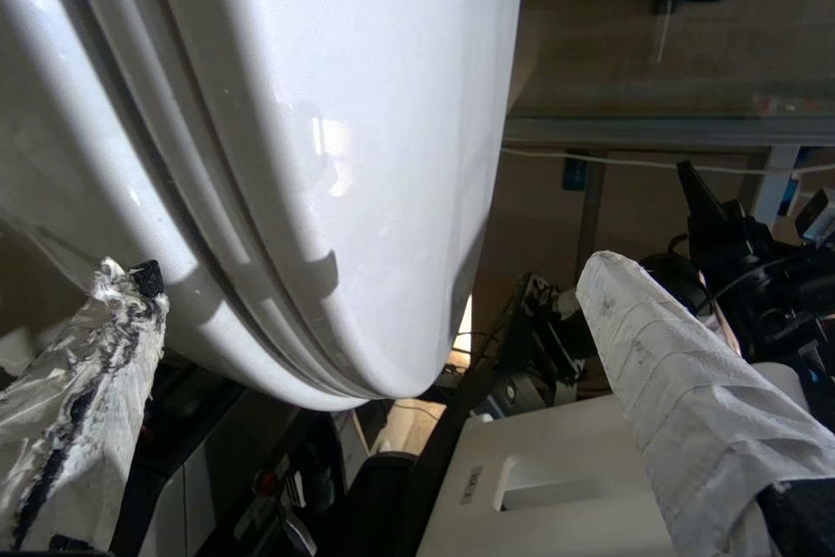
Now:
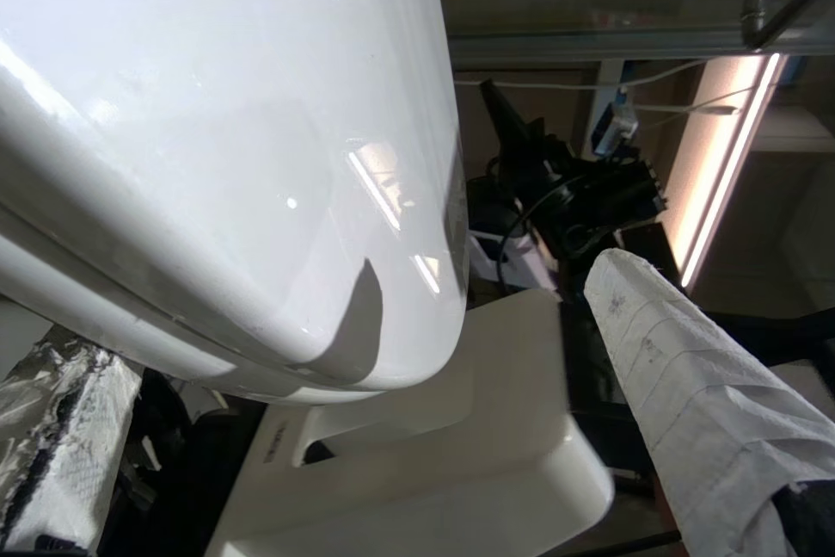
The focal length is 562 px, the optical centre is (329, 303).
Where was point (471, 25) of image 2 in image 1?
[629, 104]
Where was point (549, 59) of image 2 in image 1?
[713, 141]
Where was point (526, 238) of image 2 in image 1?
[712, 318]
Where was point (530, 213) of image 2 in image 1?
[721, 293]
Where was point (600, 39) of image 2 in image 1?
[768, 124]
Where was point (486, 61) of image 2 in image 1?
[644, 139]
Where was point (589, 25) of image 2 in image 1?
[759, 110]
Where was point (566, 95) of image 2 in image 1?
[728, 177]
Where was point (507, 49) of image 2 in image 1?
[668, 129]
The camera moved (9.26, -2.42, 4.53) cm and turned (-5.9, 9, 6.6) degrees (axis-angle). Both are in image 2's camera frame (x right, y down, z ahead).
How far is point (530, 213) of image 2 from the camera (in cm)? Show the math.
Same point in image 1: (721, 293)
Lens distortion: small
With the camera's turn undone = (721, 293) rotated by (5.9, -9, -6.6) degrees = (599, 201)
Parallax in x = 599 - 530 = 69 px
Pixels from centre = 599 - 329 = 270 px
Depth = (focal length * move right - pixels from centre * move ahead) / parallax = (562 * 9.26 - 270 * 4.53) / 69 = (5204.12 - 1223.1) / 69 = 3981.02 / 69 = 57.7 cm
